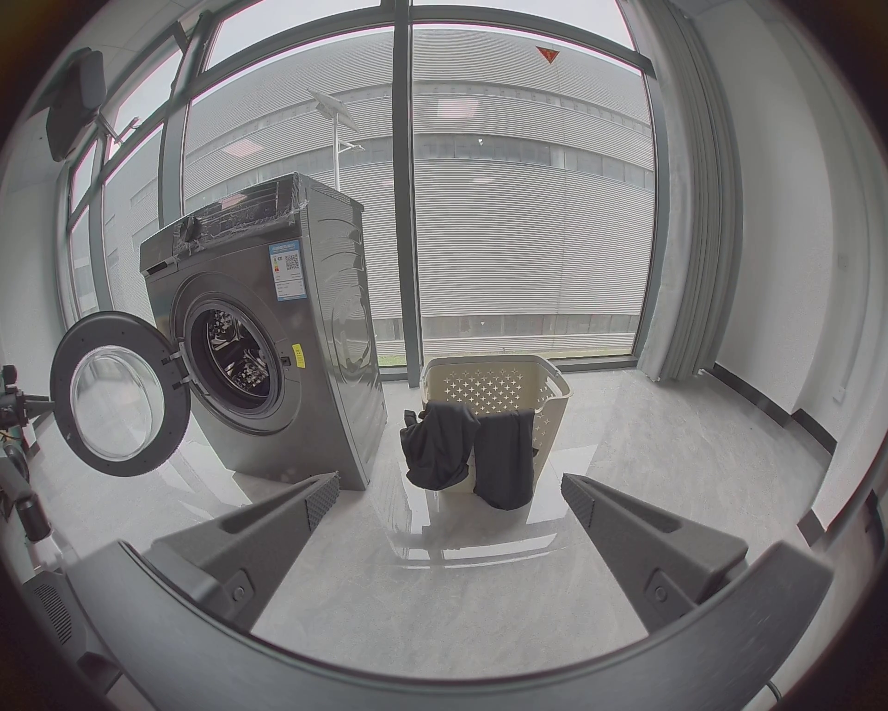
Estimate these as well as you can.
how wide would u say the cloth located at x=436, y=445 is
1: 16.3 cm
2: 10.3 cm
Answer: 1
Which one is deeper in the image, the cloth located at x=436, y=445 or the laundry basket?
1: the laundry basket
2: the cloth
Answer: 1
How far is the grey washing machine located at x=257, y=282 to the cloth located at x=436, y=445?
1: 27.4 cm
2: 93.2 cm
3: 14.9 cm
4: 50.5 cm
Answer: 4
